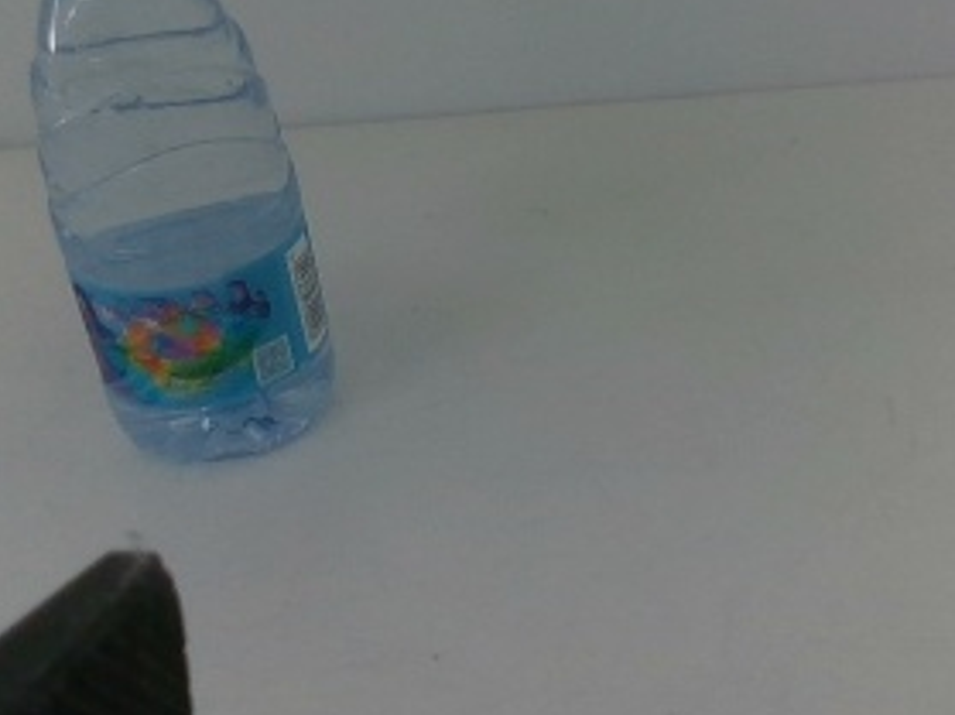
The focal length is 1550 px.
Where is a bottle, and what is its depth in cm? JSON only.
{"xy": [169, 169], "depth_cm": 40.8}
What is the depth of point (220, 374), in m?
0.43
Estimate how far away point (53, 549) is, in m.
0.42
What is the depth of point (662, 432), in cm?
44.1
